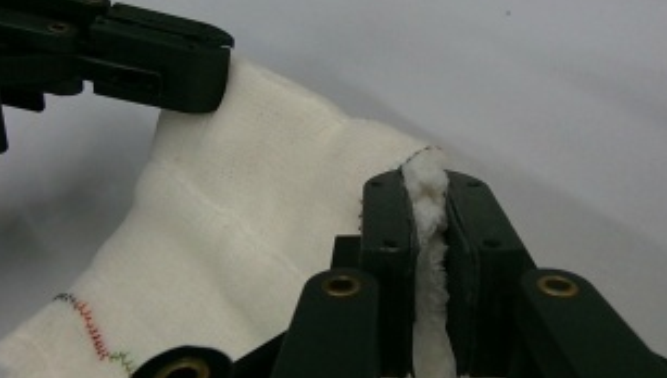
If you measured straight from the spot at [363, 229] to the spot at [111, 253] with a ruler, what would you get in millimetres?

138 millimeters.

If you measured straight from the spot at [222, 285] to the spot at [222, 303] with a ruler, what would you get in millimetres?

6 millimeters.

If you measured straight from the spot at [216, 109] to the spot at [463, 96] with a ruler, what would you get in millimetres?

99 millimeters.

